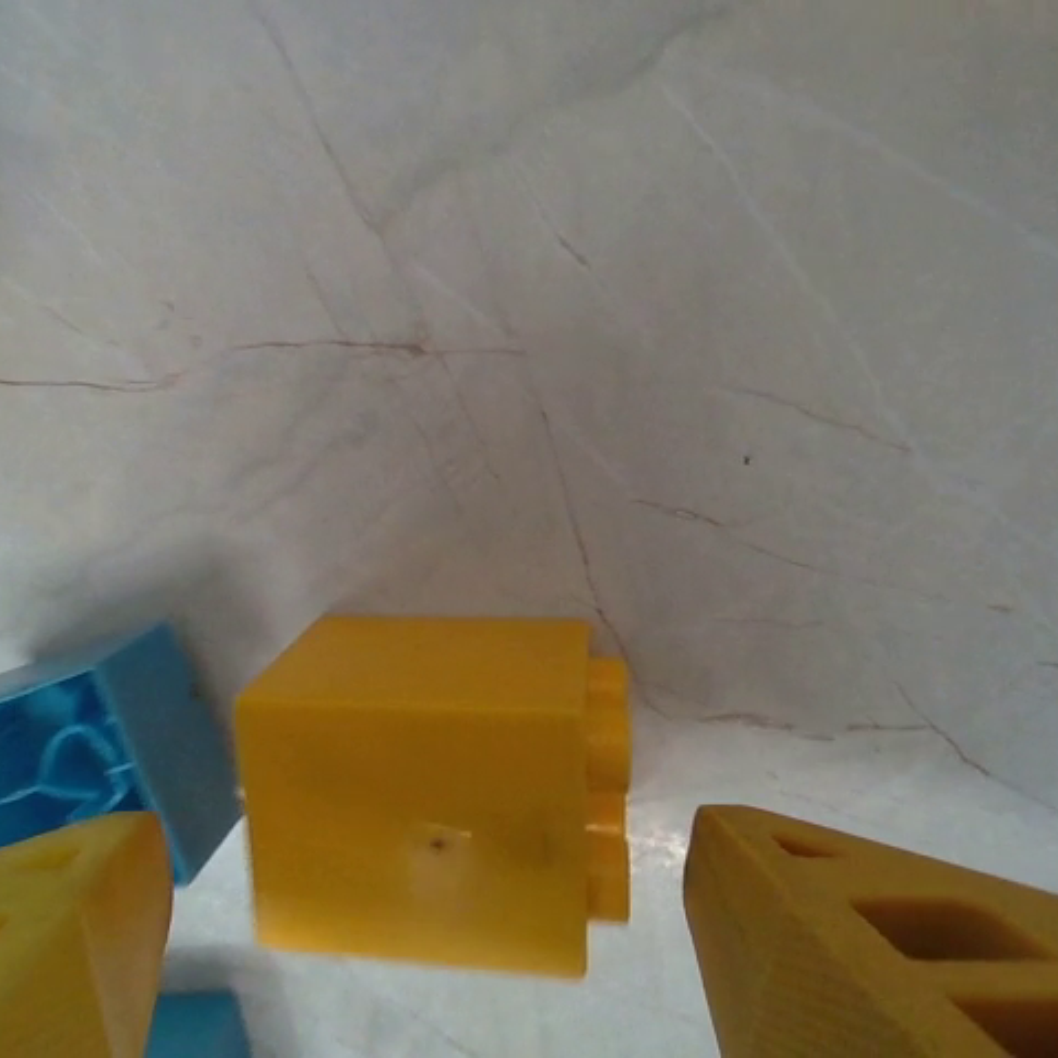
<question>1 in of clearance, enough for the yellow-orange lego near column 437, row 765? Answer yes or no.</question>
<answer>no</answer>
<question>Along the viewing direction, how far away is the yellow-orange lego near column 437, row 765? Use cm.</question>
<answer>9.2</answer>
